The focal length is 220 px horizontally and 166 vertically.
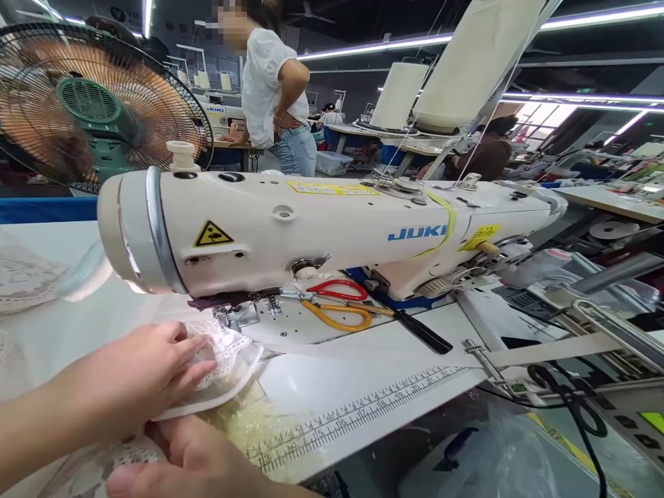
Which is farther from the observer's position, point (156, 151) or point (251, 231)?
point (156, 151)

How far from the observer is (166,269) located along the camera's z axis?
0.113 m

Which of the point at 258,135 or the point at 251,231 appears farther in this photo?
the point at 258,135

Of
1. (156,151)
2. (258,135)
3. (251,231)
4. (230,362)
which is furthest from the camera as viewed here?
(258,135)

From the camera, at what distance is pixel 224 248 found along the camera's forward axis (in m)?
0.121

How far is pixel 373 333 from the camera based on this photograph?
0.325 meters

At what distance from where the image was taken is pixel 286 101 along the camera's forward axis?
2.756 feet

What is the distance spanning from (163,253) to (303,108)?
48.05 inches

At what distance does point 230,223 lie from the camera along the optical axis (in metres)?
0.123

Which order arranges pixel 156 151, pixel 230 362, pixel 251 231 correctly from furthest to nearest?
pixel 156 151 → pixel 230 362 → pixel 251 231

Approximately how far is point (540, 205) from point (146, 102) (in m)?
0.881

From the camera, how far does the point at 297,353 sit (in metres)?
0.269

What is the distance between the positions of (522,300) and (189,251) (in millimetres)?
622

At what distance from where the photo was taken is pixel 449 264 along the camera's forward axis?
0.305 meters

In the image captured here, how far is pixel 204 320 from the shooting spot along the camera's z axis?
0.265m

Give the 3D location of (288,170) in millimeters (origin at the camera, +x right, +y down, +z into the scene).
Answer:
(-232, -543, 1118)

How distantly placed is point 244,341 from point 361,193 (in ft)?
0.817

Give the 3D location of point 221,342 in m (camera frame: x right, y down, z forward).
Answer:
(-0.133, 0.148, 0.245)

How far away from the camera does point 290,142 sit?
1.036m

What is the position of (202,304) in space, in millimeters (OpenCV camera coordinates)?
(-107, 61, 168)

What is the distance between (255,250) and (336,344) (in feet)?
0.779

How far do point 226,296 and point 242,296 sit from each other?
1.5cm

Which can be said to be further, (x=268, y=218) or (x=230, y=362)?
(x=230, y=362)
